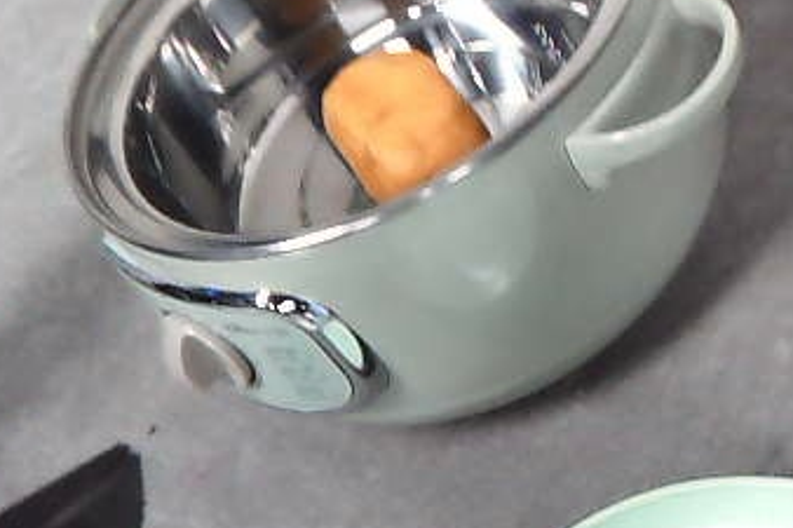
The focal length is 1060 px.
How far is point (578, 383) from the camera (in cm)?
41.5
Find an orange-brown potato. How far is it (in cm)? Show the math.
Location: (400, 120)
Edges: (341, 154), (449, 82)
Size in pixels = sqrt((449 - 341)^2 + (154 - 82)^2) = 130 px
Actual size: about 5.2 cm
Depth = focal length * actual size / size in pixels = 1060 * 5.2 / 130 = 42.4 cm
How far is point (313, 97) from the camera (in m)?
0.495
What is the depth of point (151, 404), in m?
0.495
